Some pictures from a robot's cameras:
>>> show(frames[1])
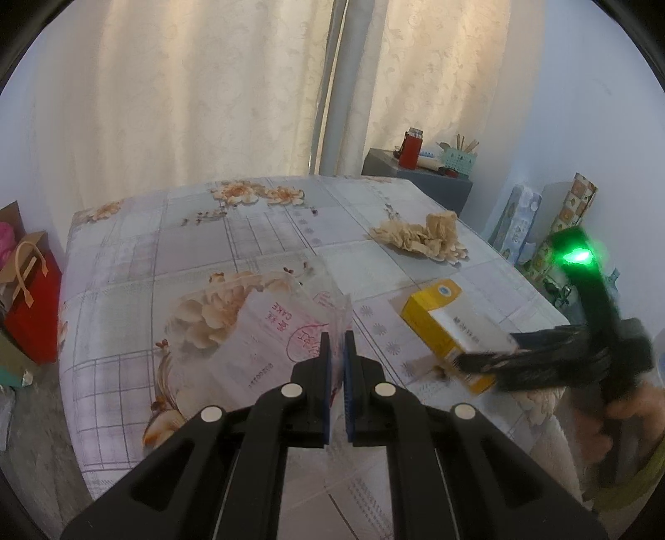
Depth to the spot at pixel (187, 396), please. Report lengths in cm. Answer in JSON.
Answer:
{"value_cm": 15.4}
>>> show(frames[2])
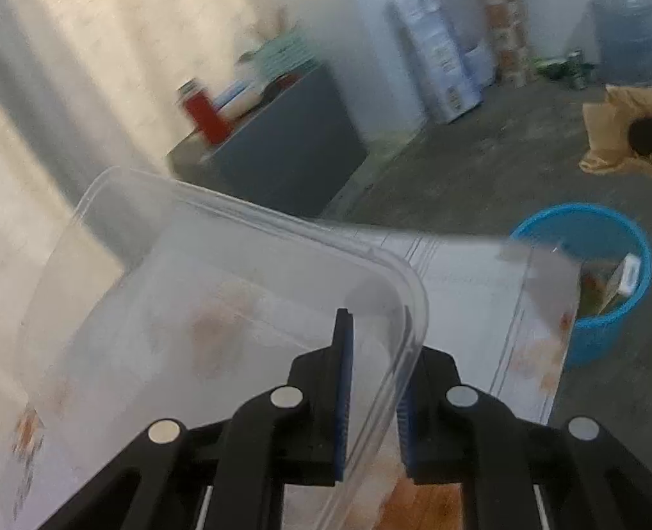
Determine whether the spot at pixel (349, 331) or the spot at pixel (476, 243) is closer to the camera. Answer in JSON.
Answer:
{"value": "spot at pixel (349, 331)"}
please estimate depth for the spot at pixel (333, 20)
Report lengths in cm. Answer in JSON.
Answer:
{"value_cm": 114.4}
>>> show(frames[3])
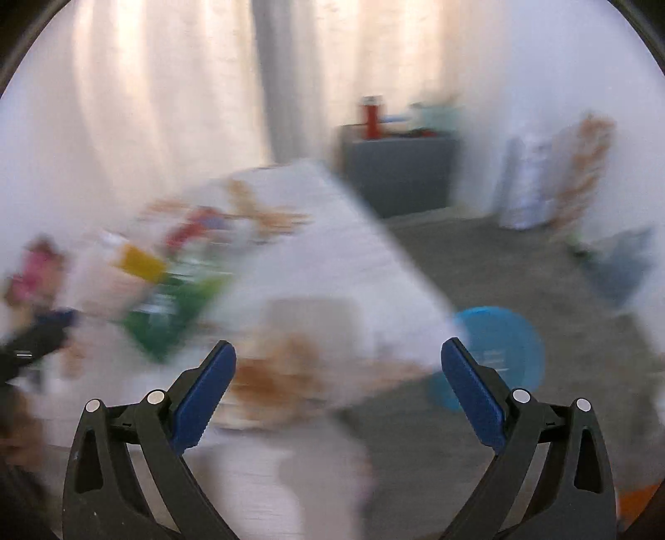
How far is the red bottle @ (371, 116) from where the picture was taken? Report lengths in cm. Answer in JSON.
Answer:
{"value_cm": 90.3}
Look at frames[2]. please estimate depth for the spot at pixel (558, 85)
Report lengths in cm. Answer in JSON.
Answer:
{"value_cm": 118.2}
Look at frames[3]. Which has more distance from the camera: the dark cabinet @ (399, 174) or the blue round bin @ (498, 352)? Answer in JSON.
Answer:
{"value": "dark cabinet"}
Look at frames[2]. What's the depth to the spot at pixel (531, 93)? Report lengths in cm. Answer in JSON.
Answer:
{"value_cm": 122.2}
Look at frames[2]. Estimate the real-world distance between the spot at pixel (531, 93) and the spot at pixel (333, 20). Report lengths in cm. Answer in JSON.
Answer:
{"value_cm": 77.8}
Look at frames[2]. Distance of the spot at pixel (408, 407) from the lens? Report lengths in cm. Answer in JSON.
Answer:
{"value_cm": 8.2}
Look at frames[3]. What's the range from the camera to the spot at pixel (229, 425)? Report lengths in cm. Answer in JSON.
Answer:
{"value_cm": 16.2}
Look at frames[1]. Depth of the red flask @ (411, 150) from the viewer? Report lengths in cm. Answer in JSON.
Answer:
{"value_cm": 96.1}
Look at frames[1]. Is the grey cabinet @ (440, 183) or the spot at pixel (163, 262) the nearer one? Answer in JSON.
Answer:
{"value": "spot at pixel (163, 262)"}
